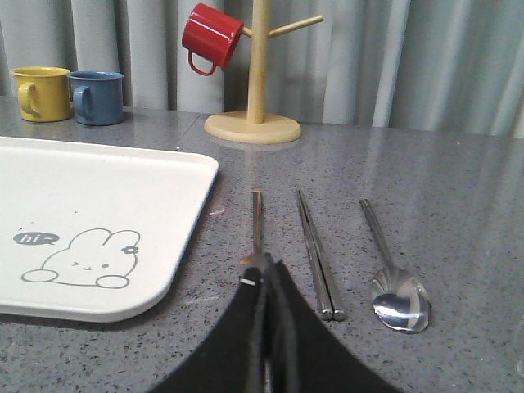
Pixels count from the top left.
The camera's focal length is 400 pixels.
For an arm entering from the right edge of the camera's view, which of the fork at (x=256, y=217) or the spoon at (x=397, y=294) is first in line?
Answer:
The spoon
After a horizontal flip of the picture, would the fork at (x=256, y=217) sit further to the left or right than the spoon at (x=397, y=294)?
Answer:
Right
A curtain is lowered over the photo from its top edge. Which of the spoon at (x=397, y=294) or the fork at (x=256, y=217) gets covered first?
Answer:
The fork
